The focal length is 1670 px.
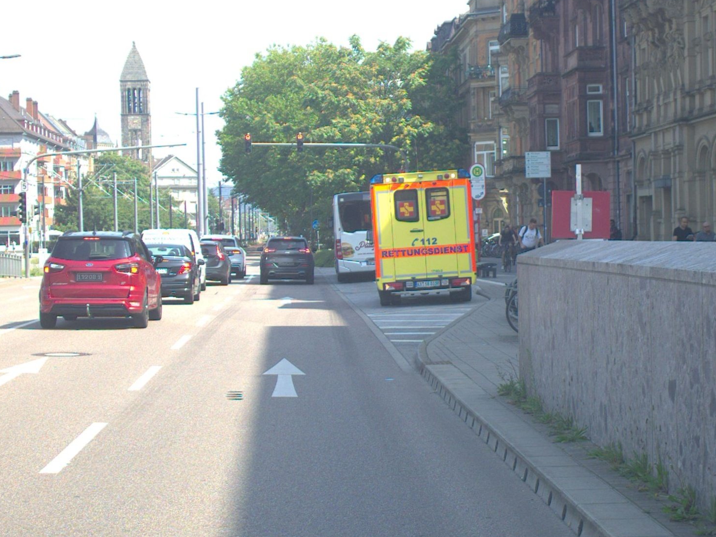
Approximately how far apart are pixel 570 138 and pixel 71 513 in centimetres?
7017

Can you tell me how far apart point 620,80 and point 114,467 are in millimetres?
57941

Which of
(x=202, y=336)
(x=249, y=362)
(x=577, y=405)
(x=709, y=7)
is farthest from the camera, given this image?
(x=709, y=7)

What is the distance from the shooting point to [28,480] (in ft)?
34.9

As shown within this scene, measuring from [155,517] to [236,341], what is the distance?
15.1m

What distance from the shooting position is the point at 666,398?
368 inches

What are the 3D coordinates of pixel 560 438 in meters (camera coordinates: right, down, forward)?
(1.44, 1.20, 11.92)

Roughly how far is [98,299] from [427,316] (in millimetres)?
6664

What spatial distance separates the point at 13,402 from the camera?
611 inches

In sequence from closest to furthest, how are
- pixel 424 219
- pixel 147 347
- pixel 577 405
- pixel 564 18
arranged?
pixel 577 405
pixel 147 347
pixel 424 219
pixel 564 18

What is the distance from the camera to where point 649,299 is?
9764mm

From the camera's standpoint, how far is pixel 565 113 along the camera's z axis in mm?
78130

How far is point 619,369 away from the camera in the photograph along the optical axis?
10.8 m

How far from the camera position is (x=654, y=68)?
62079mm

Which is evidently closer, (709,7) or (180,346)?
(180,346)

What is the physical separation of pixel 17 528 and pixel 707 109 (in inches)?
1867

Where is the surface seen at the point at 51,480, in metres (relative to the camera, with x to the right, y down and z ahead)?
(-1.95, 1.34, 10.66)

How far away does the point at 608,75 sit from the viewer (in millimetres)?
67114

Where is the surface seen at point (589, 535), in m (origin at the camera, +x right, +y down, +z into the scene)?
(1.18, 1.36, 8.57)

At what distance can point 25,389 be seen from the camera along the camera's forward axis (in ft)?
54.8

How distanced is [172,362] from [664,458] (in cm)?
1176

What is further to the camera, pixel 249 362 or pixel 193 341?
pixel 193 341

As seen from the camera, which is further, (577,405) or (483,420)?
(483,420)
